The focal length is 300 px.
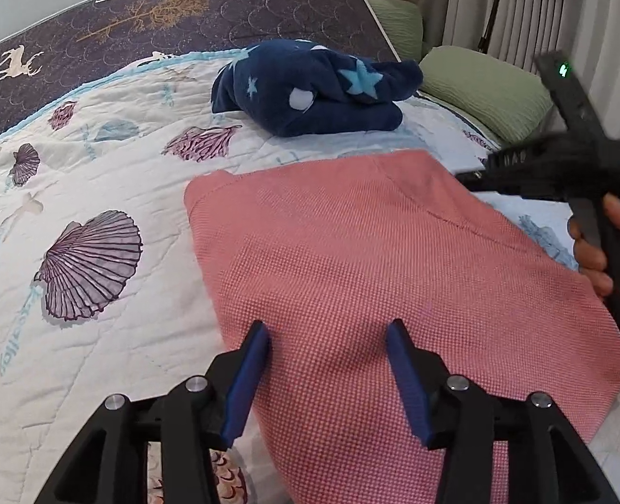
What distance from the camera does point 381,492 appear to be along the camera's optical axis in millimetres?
75

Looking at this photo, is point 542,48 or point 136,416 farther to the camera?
point 542,48

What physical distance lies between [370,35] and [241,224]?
100.2 centimetres

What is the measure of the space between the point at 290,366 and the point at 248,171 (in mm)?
194

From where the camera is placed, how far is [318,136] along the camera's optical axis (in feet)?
1.026

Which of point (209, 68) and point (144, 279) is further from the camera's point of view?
point (209, 68)

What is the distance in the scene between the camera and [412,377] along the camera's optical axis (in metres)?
0.082

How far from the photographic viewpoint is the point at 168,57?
1.913 ft

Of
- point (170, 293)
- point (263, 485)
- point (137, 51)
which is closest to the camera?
point (263, 485)

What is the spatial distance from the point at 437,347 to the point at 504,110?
2.968 feet

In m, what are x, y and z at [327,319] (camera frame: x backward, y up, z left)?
(-0.120, -0.028, -0.007)

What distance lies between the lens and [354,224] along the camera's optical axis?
0.546ft

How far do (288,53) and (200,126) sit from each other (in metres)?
0.143

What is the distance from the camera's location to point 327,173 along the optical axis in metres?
0.204

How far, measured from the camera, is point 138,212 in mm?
216

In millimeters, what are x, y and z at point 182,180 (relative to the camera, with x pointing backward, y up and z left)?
(-246, 65, 116)

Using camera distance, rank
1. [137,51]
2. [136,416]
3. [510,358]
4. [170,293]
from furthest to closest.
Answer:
1. [137,51]
2. [170,293]
3. [510,358]
4. [136,416]

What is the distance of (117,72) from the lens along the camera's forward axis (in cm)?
53.0

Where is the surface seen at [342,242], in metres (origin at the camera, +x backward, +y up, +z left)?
(-0.155, 0.005, -0.017)

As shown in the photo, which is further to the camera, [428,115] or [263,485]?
[428,115]

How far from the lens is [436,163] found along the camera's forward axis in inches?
8.70

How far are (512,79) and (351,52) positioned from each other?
1.765 feet

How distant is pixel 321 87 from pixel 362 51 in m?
0.712
